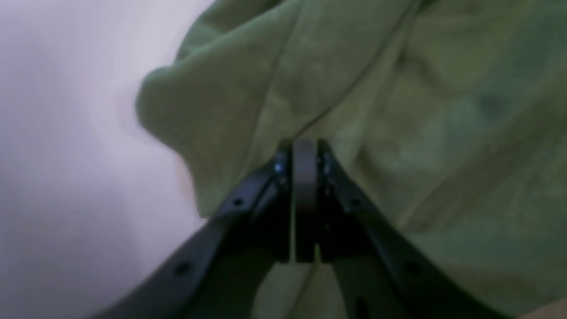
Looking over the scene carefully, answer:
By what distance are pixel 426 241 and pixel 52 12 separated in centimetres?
24.9

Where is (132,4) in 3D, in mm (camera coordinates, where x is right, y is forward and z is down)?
(-82, 167, -84)

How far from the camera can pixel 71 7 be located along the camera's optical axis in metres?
0.18

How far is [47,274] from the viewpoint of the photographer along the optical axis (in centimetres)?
22.2

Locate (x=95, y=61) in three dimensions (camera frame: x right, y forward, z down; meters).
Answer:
(-0.110, 0.179, -0.057)

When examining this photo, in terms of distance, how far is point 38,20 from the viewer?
0.597 ft

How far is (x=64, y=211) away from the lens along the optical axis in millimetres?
207

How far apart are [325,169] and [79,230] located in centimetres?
19.4

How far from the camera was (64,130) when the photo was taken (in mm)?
193

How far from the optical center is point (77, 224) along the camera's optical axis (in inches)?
8.12

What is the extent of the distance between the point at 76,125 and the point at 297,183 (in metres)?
0.17

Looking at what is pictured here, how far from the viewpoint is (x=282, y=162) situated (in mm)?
103

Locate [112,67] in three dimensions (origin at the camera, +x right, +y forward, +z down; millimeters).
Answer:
(-99, 177, -53)

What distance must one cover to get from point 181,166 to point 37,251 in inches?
5.48

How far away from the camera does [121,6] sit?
0.17m

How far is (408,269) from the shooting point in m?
0.06

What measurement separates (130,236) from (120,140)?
0.07 m

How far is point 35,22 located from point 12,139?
0.08 meters
